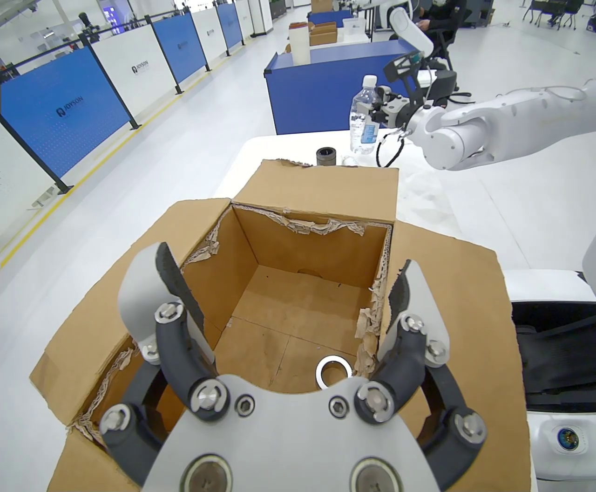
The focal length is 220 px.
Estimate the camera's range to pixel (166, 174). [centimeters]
207.0
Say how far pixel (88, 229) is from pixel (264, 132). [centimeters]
182.9
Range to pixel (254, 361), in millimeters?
340
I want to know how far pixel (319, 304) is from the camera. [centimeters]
38.1
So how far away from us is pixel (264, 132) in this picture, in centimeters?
230.4
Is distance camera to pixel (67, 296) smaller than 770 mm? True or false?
false
